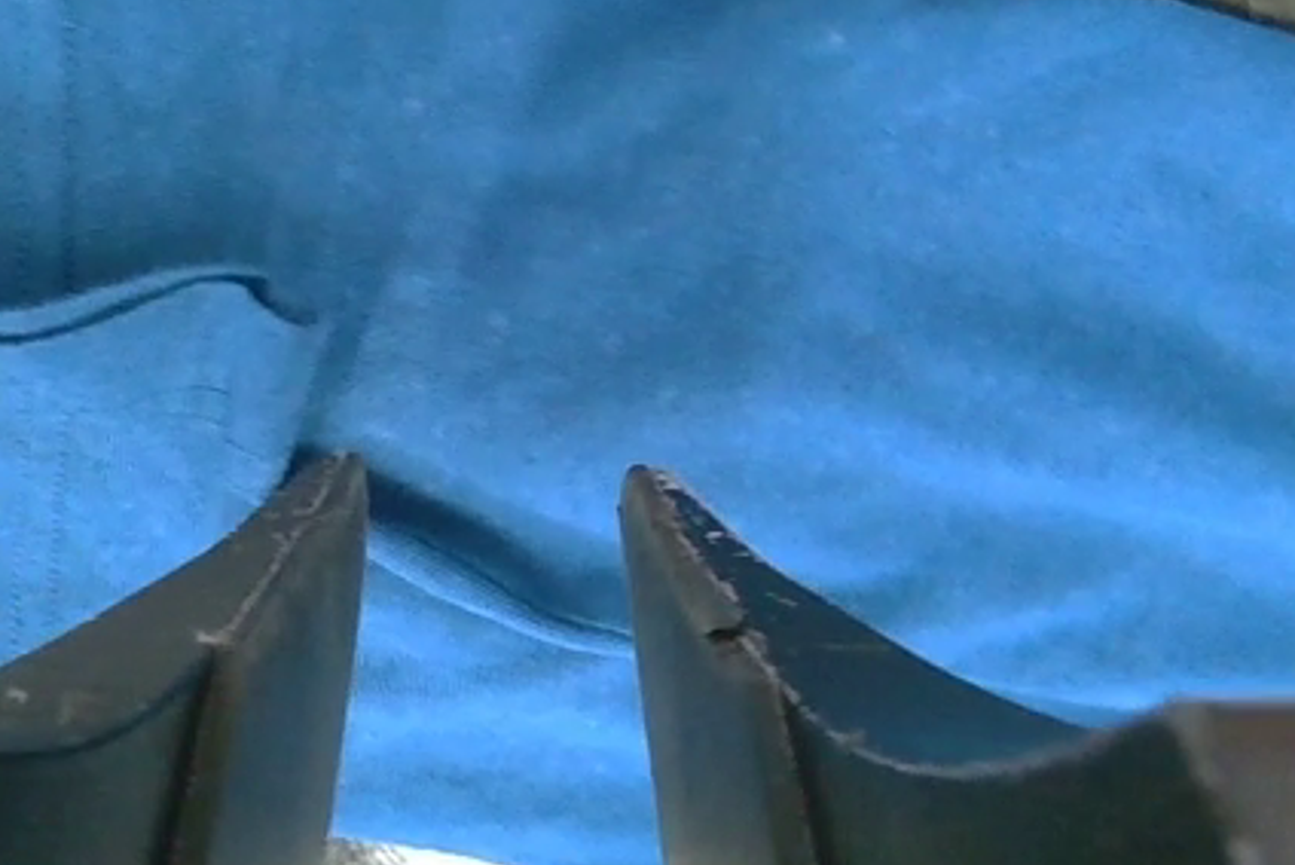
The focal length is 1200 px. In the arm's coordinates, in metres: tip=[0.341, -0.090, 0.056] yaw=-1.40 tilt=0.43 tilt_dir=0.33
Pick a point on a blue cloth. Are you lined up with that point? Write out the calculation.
Blue cloth: at (508, 169)
Spot straight below the gripper: (516, 351)
Gap right in the image ≈ -0.002 m
Gap up in the image ≈ 0.030 m
Image right, in the arm's axes = (cos(yaw), sin(yaw)) = (cos(-1.40), sin(-1.40)) = (0.170, -0.985)
Image up, in the arm's axes = (-sin(yaw), cos(yaw)) = (0.985, 0.170)
Move = gap right × image right + gap up × image up = -0.002 × (0.170, -0.985) + 0.030 × (0.985, 0.170) = (0.029, 0.007) m
Target = tip + move = (0.341, -0.090) + (0.029, 0.007) = (0.370, -0.083) m
Length of the move = √(0.029² + 0.007²) = 0.030 m
Lined up (within 0.02 m)? 0.030 ≥ 0.02, so no
